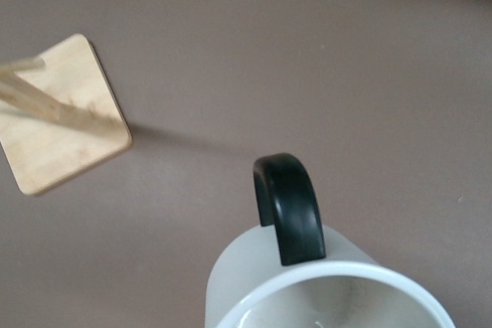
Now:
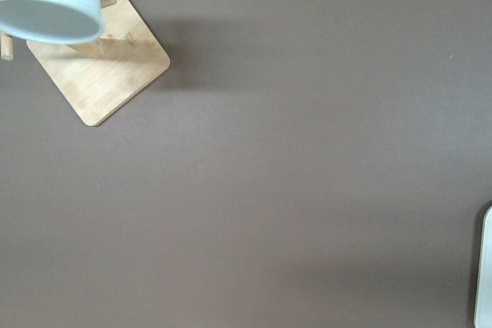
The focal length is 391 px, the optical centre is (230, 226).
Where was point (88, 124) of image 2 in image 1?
[24, 192]
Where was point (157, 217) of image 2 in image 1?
[76, 317]
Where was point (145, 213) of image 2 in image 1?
[63, 309]
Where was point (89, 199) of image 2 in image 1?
[4, 277]
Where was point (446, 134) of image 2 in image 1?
[445, 290]
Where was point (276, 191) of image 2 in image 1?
hidden
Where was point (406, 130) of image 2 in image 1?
hidden
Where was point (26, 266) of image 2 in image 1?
out of view
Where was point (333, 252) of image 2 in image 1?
out of view
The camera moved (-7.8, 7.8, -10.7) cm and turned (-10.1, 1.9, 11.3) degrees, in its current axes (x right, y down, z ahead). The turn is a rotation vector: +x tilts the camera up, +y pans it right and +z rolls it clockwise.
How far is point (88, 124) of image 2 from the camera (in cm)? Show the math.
Match in image 1: (24, 192)
Lens distortion: small
Without the rotation = (24, 192) rotated by (10.1, -1.9, -11.3) degrees = (-7, 165)
Disparity in x = -7 - 88 = -95 px
Pixels from centre = -7 - 230 = -237 px
Depth = (focal length × move right - pixels from centre × move ahead) / disparity = (391 × (-7.8) - (-237) × (-10.7)) / (-95) = (-3049.8 - 2535.9) / (-95) = -5585.7 / (-95) = 58.8 cm
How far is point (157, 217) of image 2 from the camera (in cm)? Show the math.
Match in image 1: (76, 317)
Lens distortion: small
Without the rotation = (76, 317) rotated by (10.1, -1.9, -11.3) degrees = (80, 276)
Disparity in x = 80 - 157 = -77 px
Pixels from centre = 80 - 230 = -150 px
Depth = (focal length × move right - pixels from centre × move ahead) / disparity = (391 × (-7.8) - (-150) × (-10.7)) / (-77) = (-3049.8 - 1605) / (-77) = -4654.8 / (-77) = 60.5 cm
